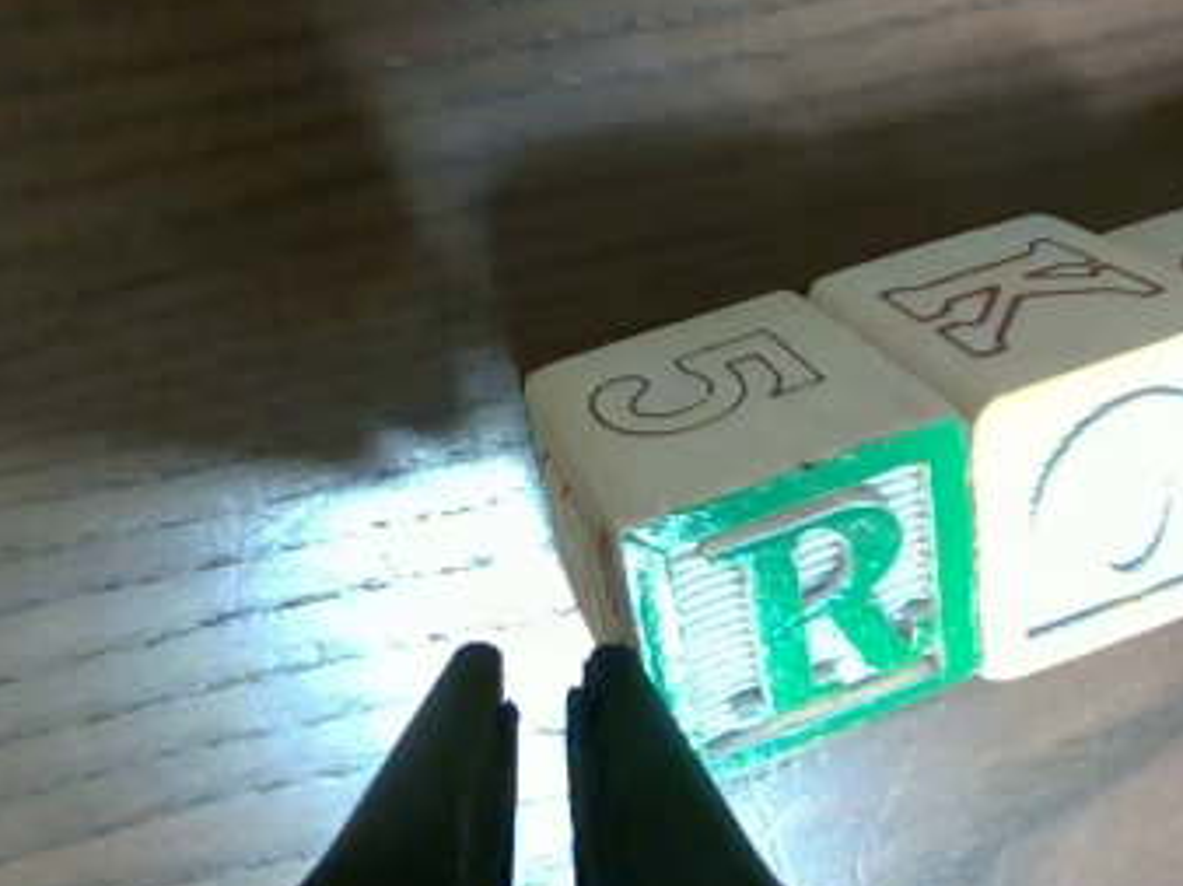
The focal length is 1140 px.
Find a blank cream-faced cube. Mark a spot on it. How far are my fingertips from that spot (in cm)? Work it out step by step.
Where the fingertips would meet: pixel (521, 709), depth ≈ 9.5 cm
Blank cream-faced cube: pixel (1104, 369), depth ≈ 9.2 cm
Forward = object depth - fingertip depth = 9.2 - 9.5 = -0.3 cm
Right of the fingertips ≈ 4.8 cm
Down from the fingertips ≈ -2.9 cm
Straight-line distance = √(forward² + right² + down²) = √((-0.3)² + 4.8² + (-2.9)²) = 5.6 cm
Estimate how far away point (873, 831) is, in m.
0.148
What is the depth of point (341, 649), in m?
0.119
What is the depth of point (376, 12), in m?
0.098
